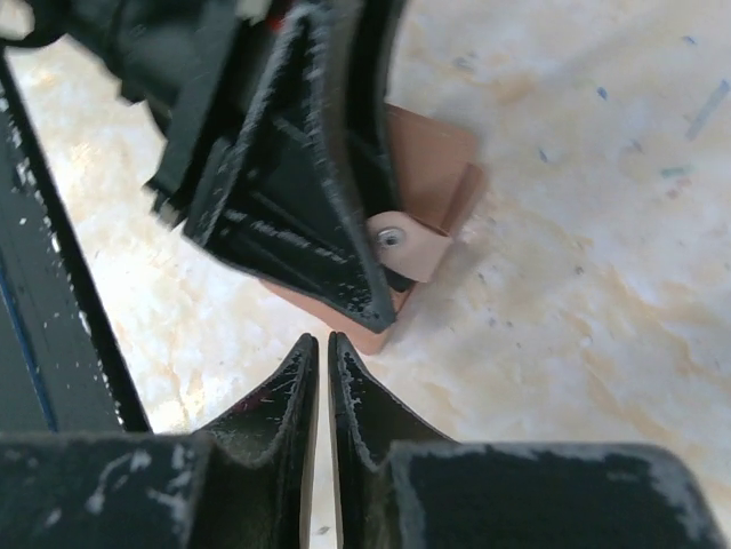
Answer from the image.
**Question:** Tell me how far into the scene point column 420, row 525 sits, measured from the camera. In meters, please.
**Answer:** 0.033 meters

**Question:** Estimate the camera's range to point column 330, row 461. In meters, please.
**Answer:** 0.259 meters

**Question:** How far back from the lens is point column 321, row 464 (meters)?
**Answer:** 0.260 meters

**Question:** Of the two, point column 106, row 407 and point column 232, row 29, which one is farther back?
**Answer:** Point column 106, row 407

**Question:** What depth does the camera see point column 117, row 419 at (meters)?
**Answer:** 0.310 meters

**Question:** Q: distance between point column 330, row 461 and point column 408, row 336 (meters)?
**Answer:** 0.079 meters

